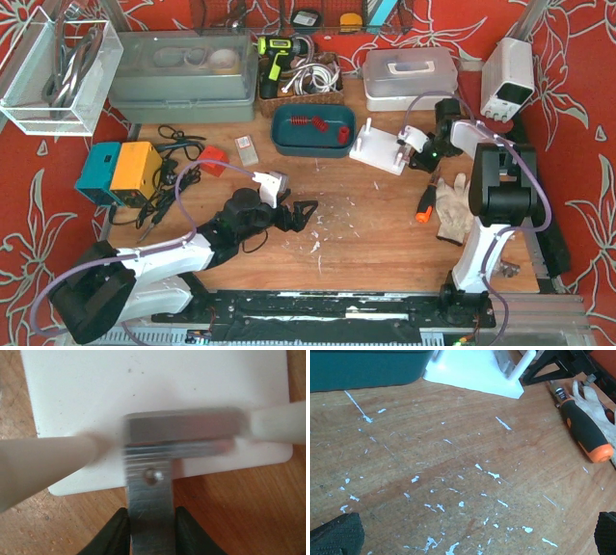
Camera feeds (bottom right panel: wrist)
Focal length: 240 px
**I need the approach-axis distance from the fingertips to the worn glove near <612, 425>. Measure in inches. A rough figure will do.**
14 inches from the fingertips.

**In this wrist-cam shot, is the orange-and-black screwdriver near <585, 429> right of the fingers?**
yes

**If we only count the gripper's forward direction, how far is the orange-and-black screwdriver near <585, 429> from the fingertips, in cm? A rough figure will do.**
Roughly 27 centimetres.

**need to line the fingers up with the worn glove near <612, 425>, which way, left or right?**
Pretty sure it's right.

